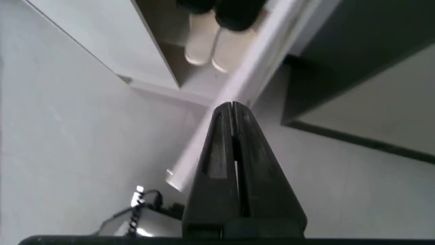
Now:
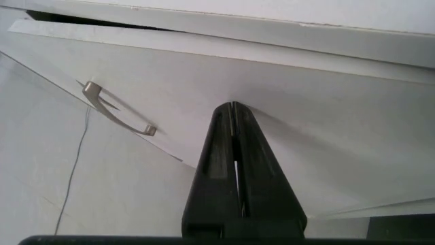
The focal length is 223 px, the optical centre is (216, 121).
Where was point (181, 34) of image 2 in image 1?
out of view
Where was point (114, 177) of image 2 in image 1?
[55, 108]
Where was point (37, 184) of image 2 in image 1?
out of view
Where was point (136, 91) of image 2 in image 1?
out of view
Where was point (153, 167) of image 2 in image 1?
[98, 93]
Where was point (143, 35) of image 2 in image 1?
out of view
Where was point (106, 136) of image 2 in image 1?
[32, 67]
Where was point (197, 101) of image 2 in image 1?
out of view
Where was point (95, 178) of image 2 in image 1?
[31, 112]
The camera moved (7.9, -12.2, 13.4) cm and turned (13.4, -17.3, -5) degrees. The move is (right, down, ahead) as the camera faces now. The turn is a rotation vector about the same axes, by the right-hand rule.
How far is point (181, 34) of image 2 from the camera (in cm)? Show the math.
Match in image 1: out of view, so can't triangulate
Depth: about 11.0 cm
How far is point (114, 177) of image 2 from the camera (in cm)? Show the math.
Match in image 1: (55, 108)
Lens distortion: small
Without the rotation = (55, 108) rotated by (-13.4, 17.3, 5) degrees = (140, 149)
Disparity in y = 149 - 177 = -28 px
Pixels from centre = 149 - 121 = 28 px
Depth = (focal length * move down - pixels from centre * move ahead) / disparity = (223 * (-12.2) - 28 * 13.4) / (-28) = (-2720.6 - 375.2) / (-28) = -3095.8 / (-28) = 110.6 cm
